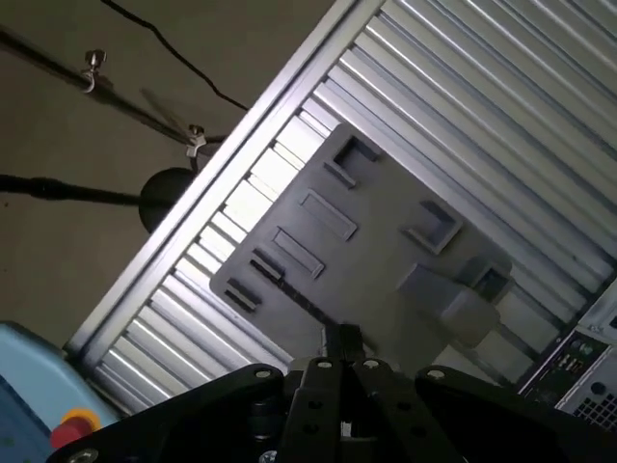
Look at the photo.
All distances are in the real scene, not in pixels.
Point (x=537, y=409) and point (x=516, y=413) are 0.6 cm apart.
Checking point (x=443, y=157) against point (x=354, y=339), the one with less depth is point (x=354, y=339).
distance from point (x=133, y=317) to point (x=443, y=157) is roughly 34.4 cm
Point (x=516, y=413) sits 9.1 cm from the camera.
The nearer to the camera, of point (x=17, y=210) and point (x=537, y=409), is point (x=537, y=409).
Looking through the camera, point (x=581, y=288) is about 37.0 cm away.
